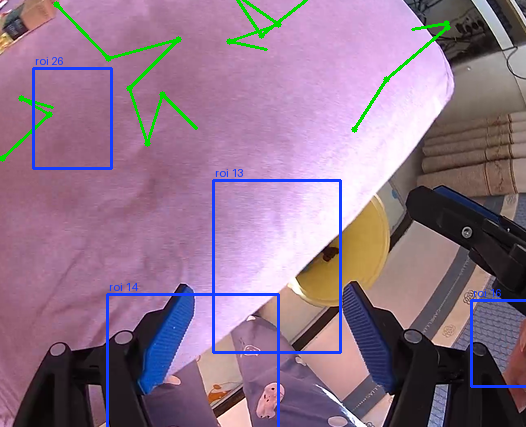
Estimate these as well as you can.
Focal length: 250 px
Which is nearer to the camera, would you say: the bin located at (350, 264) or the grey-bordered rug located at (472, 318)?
the grey-bordered rug
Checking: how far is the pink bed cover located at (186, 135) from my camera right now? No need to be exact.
8 inches
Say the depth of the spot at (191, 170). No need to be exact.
8 inches
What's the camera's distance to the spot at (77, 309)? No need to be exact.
7 inches
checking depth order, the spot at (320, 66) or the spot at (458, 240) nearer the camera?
the spot at (458, 240)
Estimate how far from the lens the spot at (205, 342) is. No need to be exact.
8 inches
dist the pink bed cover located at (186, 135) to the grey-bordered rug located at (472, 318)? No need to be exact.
25 inches
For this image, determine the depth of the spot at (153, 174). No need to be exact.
7 inches
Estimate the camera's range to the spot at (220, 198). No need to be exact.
8 inches
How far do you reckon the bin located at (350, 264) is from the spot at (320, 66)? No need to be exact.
22 inches
